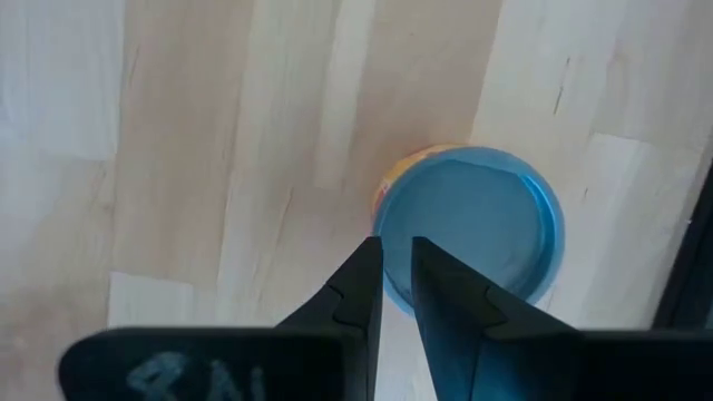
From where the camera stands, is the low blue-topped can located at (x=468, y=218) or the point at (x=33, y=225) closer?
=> The low blue-topped can located at (x=468, y=218).
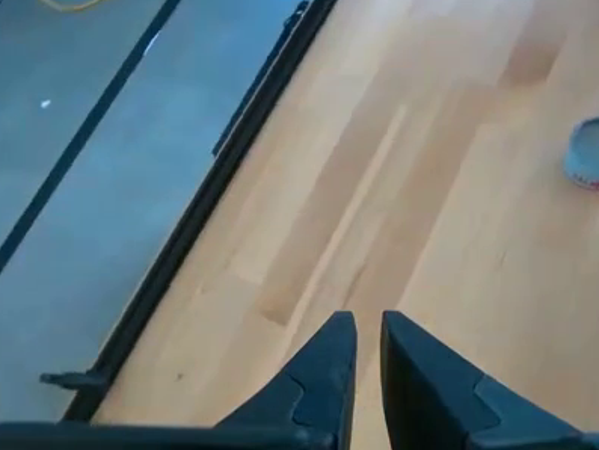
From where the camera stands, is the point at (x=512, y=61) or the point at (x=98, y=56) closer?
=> The point at (x=512, y=61).
